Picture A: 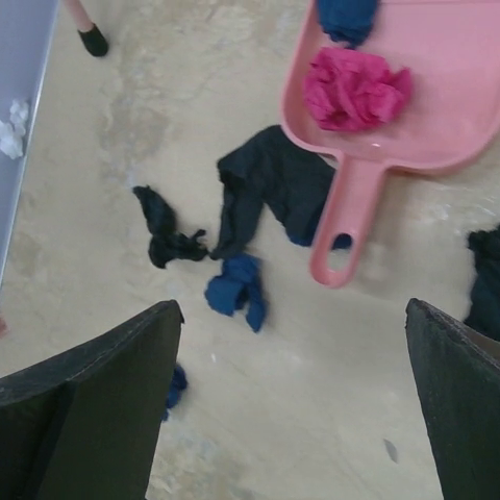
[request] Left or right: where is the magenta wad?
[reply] right
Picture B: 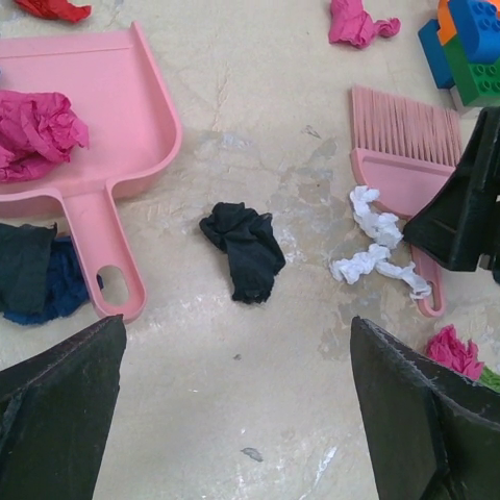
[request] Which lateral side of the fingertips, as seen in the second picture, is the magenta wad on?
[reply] left
